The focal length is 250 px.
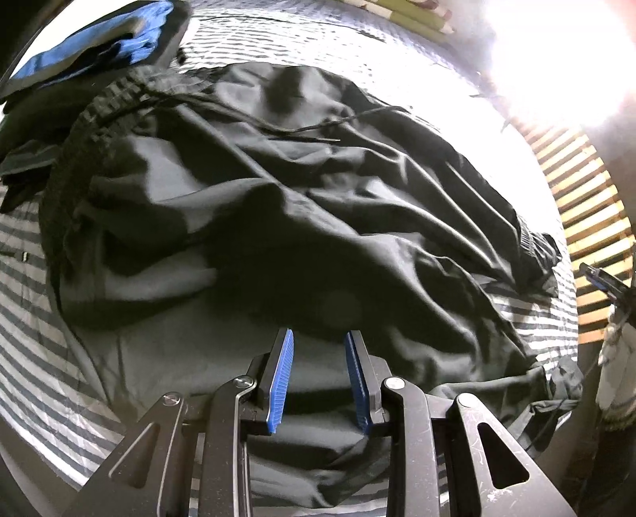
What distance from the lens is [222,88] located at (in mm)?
163

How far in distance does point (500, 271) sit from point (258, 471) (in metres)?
0.32

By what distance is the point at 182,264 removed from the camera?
0.14 metres

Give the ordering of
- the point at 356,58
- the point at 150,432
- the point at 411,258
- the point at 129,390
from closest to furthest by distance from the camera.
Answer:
the point at 150,432, the point at 129,390, the point at 411,258, the point at 356,58

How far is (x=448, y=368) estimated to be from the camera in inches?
7.45

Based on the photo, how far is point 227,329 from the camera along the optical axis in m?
0.15

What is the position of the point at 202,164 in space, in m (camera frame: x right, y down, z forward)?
(-0.075, -0.067, 0.137)

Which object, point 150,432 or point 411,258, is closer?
point 150,432

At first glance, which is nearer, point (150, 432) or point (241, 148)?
point (150, 432)

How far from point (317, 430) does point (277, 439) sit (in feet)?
0.10

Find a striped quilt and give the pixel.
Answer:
(36, 330)

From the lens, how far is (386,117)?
0.787 feet

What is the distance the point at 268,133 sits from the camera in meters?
0.19

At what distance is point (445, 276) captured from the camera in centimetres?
20.3

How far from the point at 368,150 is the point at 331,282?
0.455 ft

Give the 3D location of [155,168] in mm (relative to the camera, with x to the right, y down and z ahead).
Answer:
(-94, -58, 111)

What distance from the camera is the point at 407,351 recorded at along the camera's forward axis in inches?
7.15

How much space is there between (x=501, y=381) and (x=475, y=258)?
0.14 m
